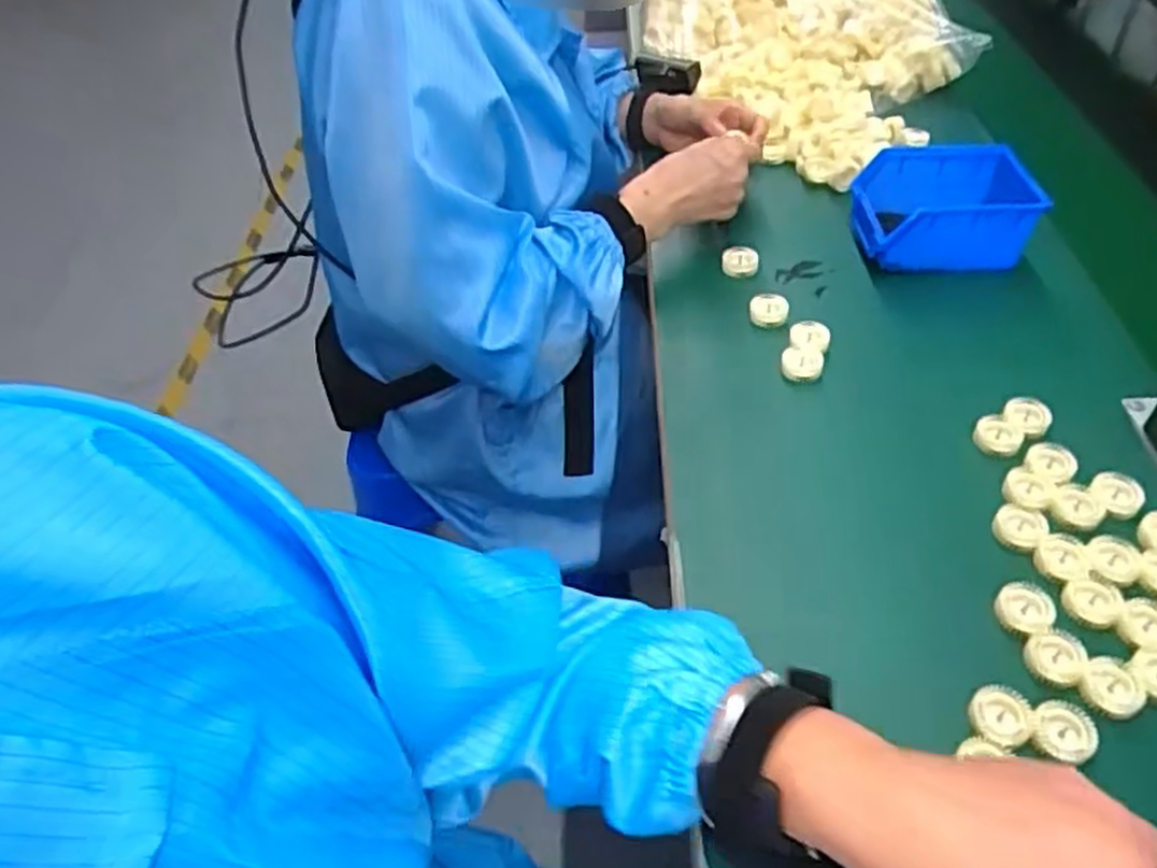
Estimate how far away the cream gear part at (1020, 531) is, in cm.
53.7
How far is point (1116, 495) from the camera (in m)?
0.550
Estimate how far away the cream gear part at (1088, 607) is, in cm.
49.7
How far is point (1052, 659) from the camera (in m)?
0.466
